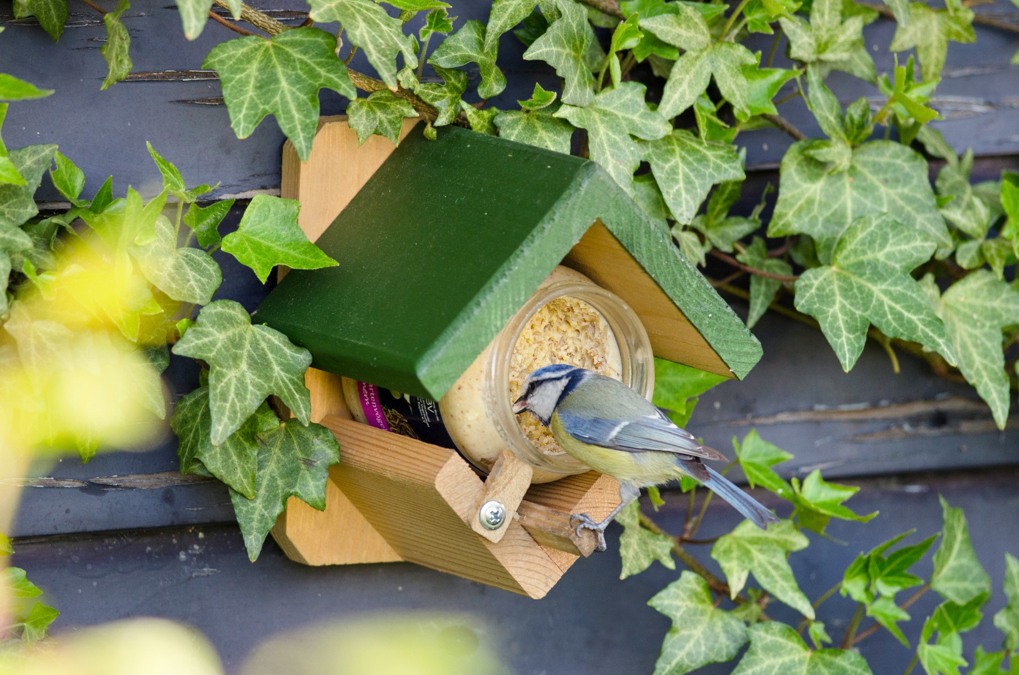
Estimate, in the real 3D scene, the distance from the glass jar at (498,376) to the wooden support block at (501,493).
(A) 7 centimetres
(B) 9 centimetres
(C) 5 centimetres
(D) 3 centimetres
C
Report the depth value at the wooden support block at (501,493).
(A) 25 centimetres
(B) 53 centimetres
B
quick q: the glass jar at (498,376) under 40 centimetres from the cam?
(A) Yes
(B) No
B
distance from camera to the green wooden roof?
(A) 51 centimetres
(B) 76 centimetres
A
Estimate, in the real 3D scene, the distance from the green wooden roof at (470,261) to pixel (610,292).
(A) 4 centimetres
(B) 8 centimetres
B
pixel (825,13) or pixel (555,207) nearer to camera
(A) pixel (555,207)
(B) pixel (825,13)
A
What distance is pixel (610,292) from the camera at?
(A) 56 centimetres
(B) 18 centimetres
(C) 100 centimetres
(D) 32 centimetres
A
